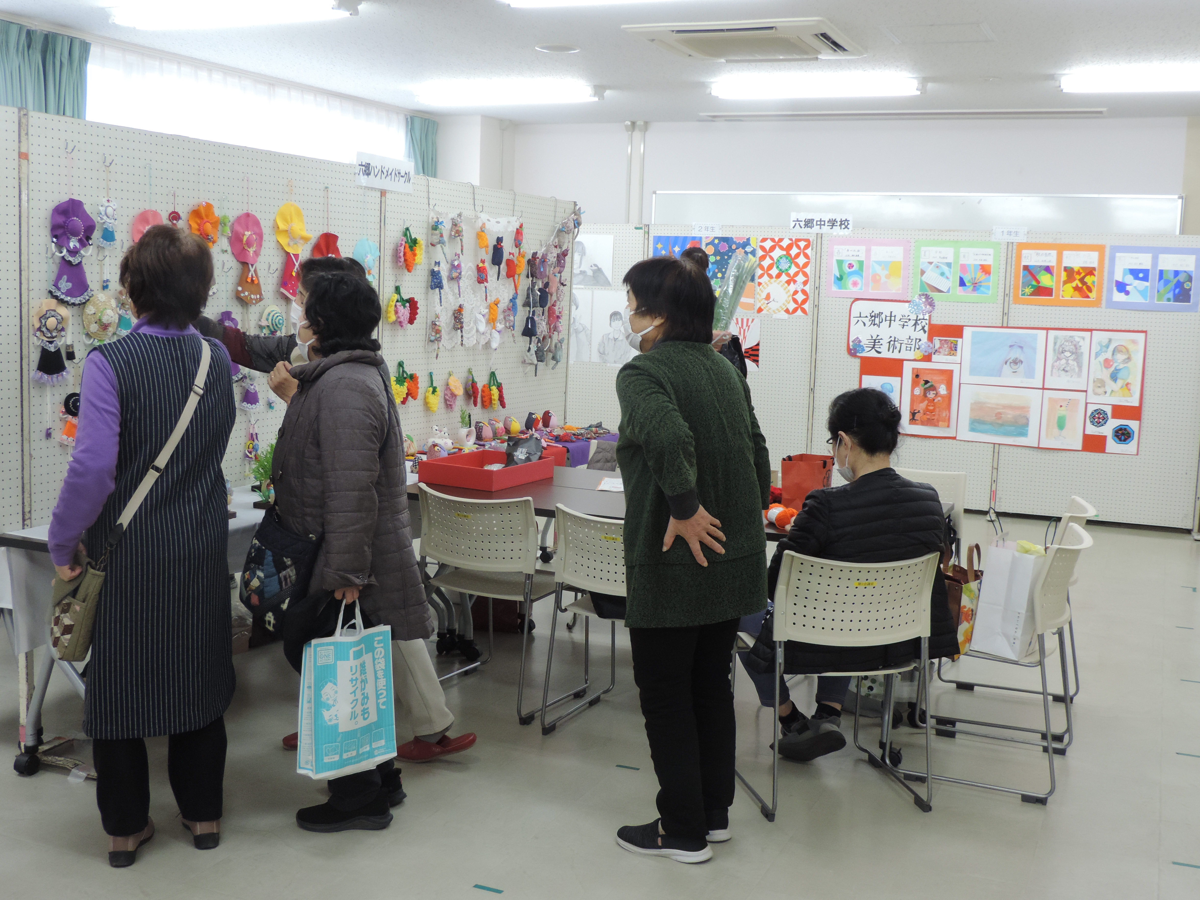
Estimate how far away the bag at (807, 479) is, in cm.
462.1
